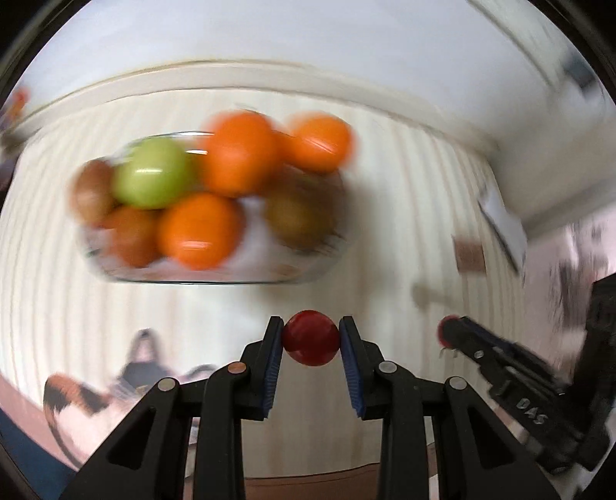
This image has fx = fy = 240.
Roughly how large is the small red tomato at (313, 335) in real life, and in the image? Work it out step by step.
True size ≈ 2.7 cm
Endpoints: (292, 357), (330, 319)
Size in the image = √((330 - 292)² + (357 - 319)²) = 54 px
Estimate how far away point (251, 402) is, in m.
0.064
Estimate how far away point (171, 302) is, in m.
0.192
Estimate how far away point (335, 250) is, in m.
0.241
